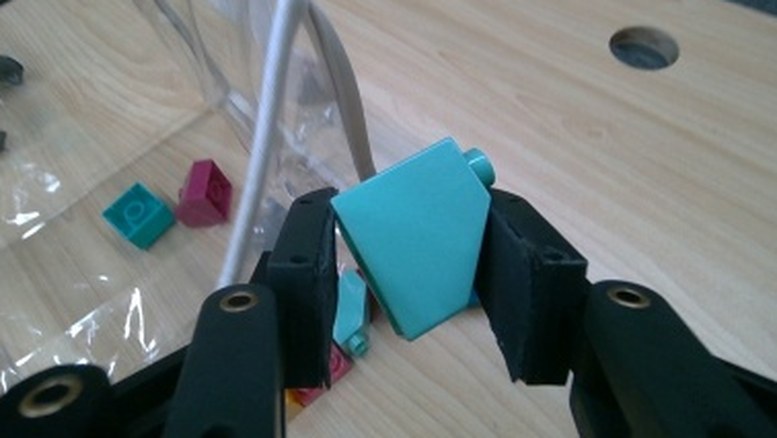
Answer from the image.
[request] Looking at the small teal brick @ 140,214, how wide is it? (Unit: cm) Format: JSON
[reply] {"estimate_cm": 3.8}
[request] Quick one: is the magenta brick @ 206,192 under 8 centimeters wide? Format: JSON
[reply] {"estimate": true}
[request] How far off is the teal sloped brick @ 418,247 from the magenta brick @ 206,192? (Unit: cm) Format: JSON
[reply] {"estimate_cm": 22.7}
